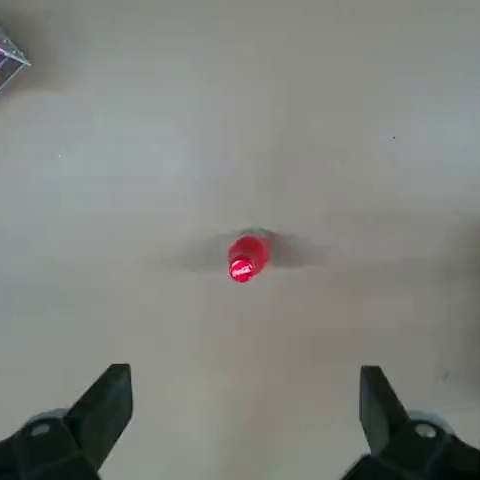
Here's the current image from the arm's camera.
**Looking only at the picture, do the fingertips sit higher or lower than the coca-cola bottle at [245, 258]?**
lower

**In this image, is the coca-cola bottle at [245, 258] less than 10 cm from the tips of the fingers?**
no

